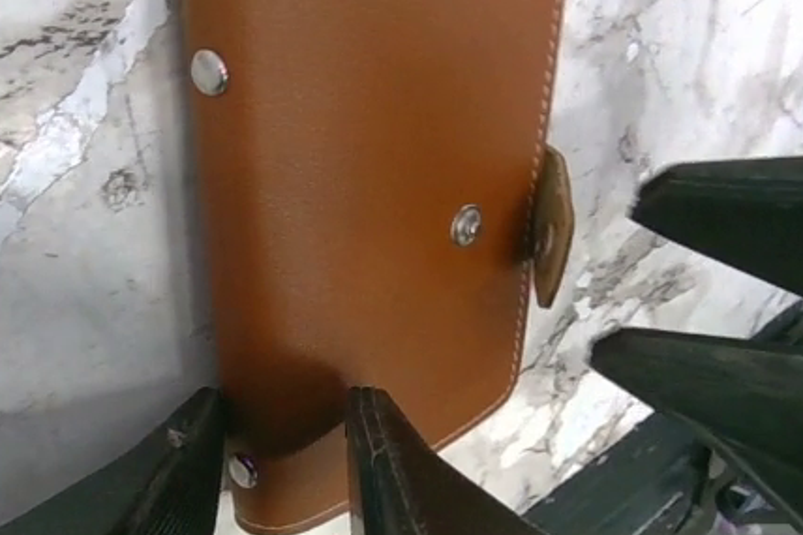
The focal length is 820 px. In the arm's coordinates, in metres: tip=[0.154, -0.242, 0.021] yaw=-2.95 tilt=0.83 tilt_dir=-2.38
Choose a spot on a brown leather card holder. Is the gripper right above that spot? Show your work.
Brown leather card holder: pixel (368, 40)
Where the gripper would land: (285, 404)
Offset right in the image ≈ 0.015 m
Offset up in the image ≈ 0.063 m
Image right, in the arm's axes = (cos(yaw), sin(yaw)) = (cos(-2.95), sin(-2.95)) = (-0.982, -0.190)
Image up, in the arm's axes = (-sin(yaw), cos(yaw)) = (0.190, -0.982)
Move = offset right × image right + offset up × image up = 0.015 × (-0.982, -0.190) + 0.063 × (0.190, -0.982) = (-0.003, -0.065) m
Target = tip + move = (0.154, -0.242) + (-0.003, -0.065) = (0.151, -0.307) m
Distance to move = √((-0.003)² + (-0.065)²) = 0.065 m
Lined up (within 0.02 m)? 0.065 ≥ 0.02, so no
